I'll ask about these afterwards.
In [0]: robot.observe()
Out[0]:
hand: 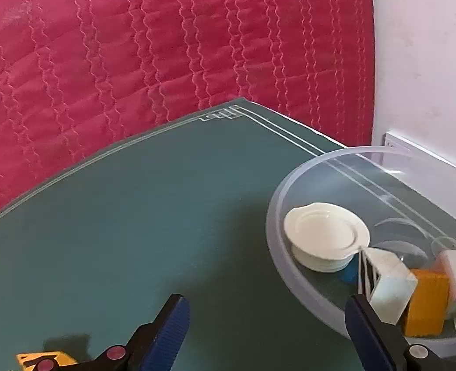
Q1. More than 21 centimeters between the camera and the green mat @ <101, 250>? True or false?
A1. true

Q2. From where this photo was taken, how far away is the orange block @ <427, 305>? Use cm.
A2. approx. 12.4 centimeters

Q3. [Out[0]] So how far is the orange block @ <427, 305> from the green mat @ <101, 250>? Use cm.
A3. approx. 29.7 centimeters

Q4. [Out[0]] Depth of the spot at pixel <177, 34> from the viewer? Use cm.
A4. approx. 49.7 centimeters

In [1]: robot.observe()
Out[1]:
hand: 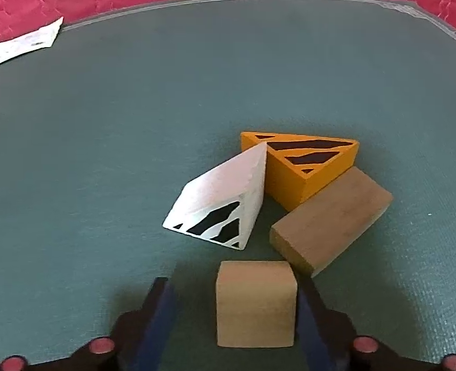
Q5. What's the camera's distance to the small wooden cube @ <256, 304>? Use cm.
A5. approx. 10.8 centimeters

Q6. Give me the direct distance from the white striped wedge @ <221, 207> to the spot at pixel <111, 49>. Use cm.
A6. approx. 28.3 centimeters

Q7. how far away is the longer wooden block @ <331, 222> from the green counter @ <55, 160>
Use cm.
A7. approx. 17.9 centimeters

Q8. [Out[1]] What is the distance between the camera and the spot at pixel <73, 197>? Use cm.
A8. approx. 17.0 centimeters

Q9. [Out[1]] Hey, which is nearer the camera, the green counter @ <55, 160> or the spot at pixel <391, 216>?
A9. the spot at pixel <391, 216>

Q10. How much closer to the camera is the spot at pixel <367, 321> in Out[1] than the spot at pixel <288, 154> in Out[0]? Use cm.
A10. 23.1 centimeters

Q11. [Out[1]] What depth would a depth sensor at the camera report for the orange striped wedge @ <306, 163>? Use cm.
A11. approx. 13.4 centimeters

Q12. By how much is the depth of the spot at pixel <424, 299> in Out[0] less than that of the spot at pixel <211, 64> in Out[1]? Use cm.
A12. 14.1 centimeters

